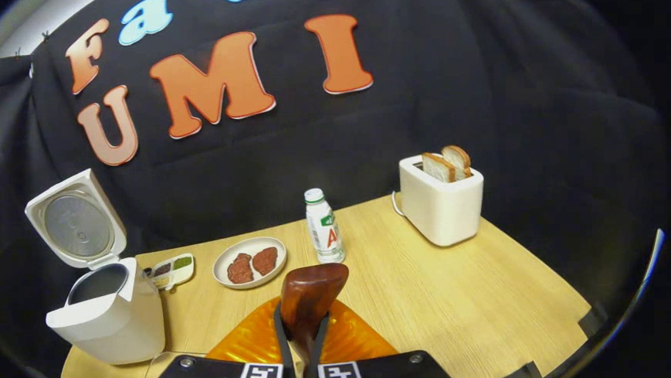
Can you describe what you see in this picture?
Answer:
A wooden table in front of a black curtain with large letters holds an open white rice cooker, a plate with two dark reddish-brown pieces of food, a white bottle and a white toaster with bread in it, with a gripper in the foreground.
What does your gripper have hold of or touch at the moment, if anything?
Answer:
It seems to be holding a glossy dark brown object between its jaws.
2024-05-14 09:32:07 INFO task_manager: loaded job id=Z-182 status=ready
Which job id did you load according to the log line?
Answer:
The job id is Z-182.
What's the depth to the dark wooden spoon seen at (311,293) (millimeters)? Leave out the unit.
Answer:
97
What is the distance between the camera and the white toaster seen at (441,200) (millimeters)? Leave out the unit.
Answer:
442
